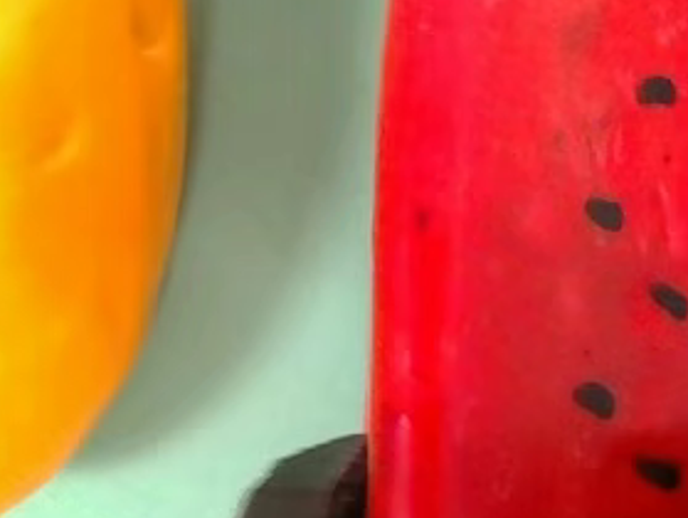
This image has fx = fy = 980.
the surface at column 684, row 415 camera distance:
7.8 centimetres
the surface at column 16, row 238 z distance from camera:
10.8 centimetres
farther item, the surface at column 156, row 33 vs the surface at column 410, row 309:
The surface at column 156, row 33
the surface at column 277, row 381 camera range:
14.3 centimetres
lens-to-surface at column 309, row 501 distance:
7.2 centimetres
